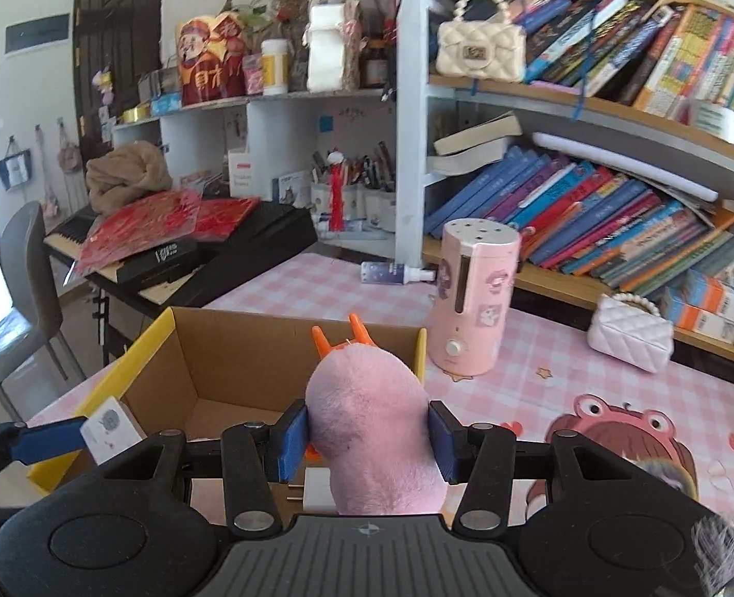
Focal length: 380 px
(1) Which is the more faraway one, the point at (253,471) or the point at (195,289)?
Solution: The point at (195,289).
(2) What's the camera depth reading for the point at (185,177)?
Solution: 102 cm.
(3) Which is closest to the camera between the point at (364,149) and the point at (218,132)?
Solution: The point at (364,149).
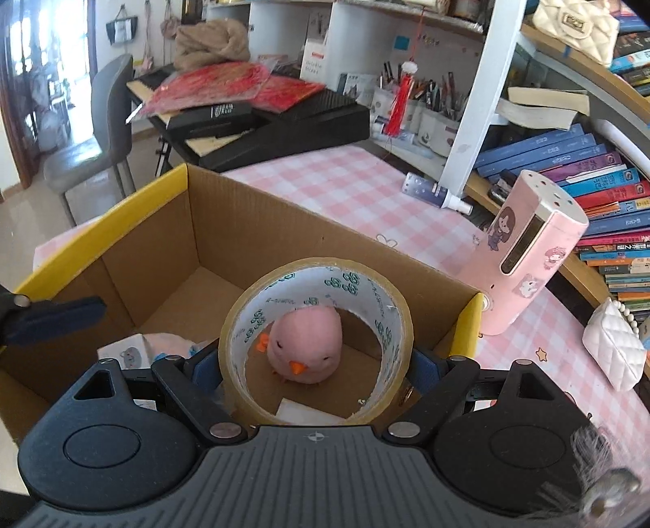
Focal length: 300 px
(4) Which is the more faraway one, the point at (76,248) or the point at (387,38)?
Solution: The point at (387,38).
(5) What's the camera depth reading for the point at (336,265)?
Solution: 14 cm.
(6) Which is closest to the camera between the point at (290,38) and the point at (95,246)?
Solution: The point at (95,246).
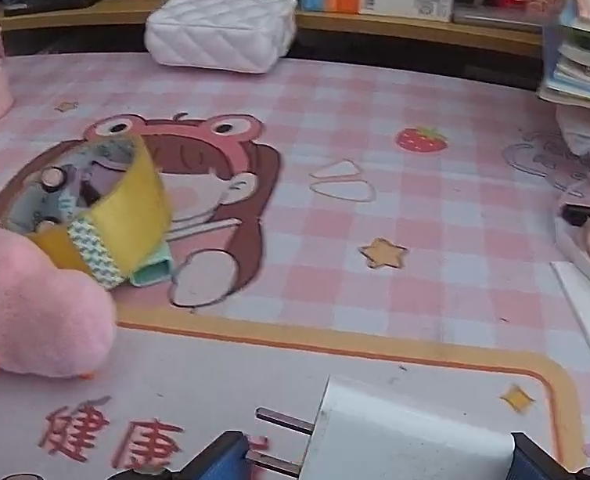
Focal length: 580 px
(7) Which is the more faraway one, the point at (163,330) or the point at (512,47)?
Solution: The point at (512,47).
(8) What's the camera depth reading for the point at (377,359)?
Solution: 25 cm.
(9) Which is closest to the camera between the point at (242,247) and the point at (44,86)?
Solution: The point at (242,247).
